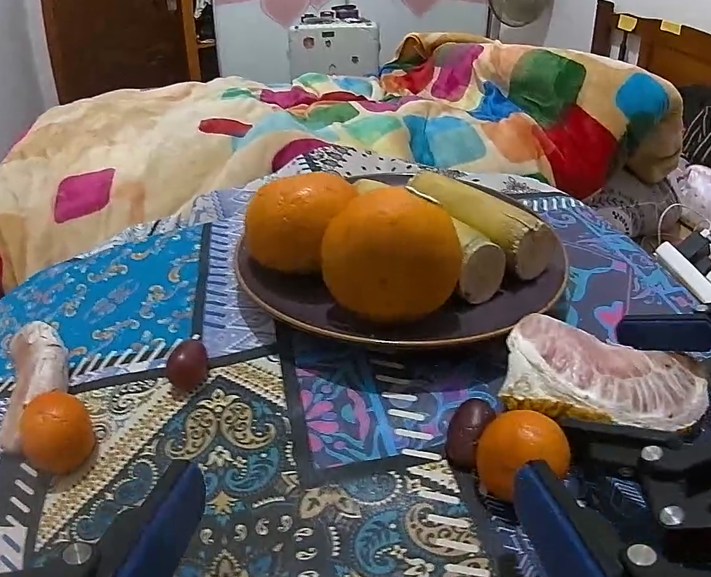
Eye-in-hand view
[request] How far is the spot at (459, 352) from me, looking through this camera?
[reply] ~0.200 m.
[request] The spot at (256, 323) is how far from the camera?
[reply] ~0.222 m.
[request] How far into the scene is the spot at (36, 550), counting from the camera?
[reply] ~0.114 m.
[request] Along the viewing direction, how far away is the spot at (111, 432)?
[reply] ~0.169 m.
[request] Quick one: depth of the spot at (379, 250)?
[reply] ~0.176 m.
